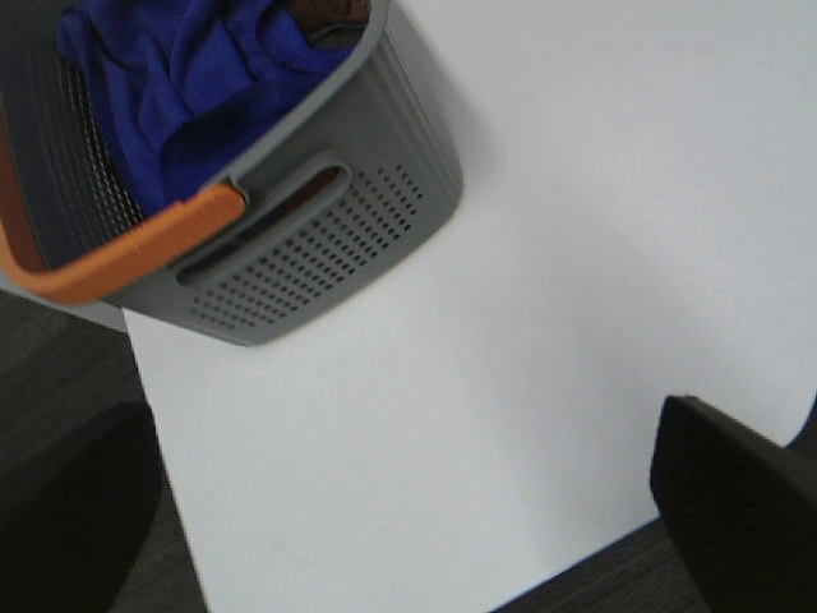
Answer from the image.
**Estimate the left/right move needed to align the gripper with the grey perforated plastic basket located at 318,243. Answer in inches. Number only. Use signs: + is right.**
-2.1

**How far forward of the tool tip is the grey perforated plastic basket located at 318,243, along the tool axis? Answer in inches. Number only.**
11.3

